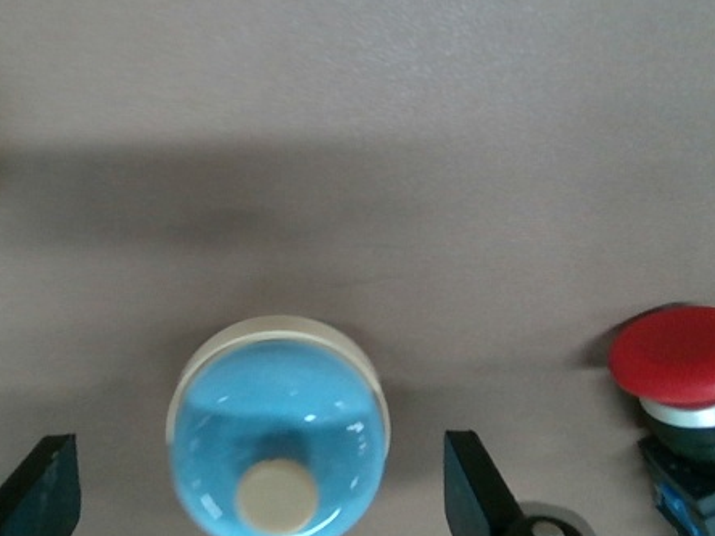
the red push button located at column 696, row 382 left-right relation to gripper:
right
